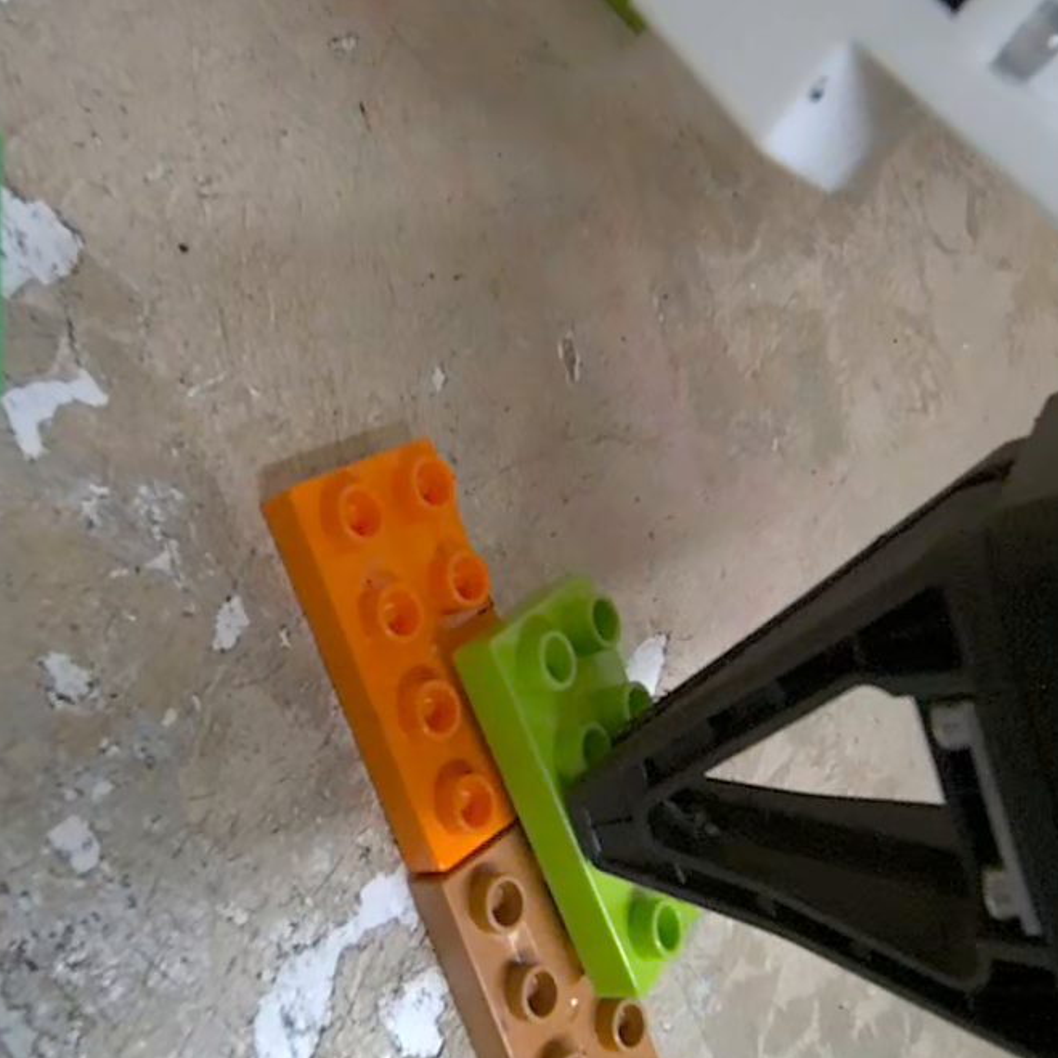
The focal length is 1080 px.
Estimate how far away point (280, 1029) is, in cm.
16.6
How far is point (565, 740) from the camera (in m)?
0.184
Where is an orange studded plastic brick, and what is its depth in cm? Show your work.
Position in the image: (567, 1055)
Edges: (477, 1056), (626, 998)
Size in the image = sqrt((626 - 477)**2 + (1056 - 998)**2) = 160 px
Physical size ~ 3.0 cm
Distance = focal length * physical size / size in the image = 1080 * 3.0 / 160 = 20.2 cm
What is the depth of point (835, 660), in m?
0.135
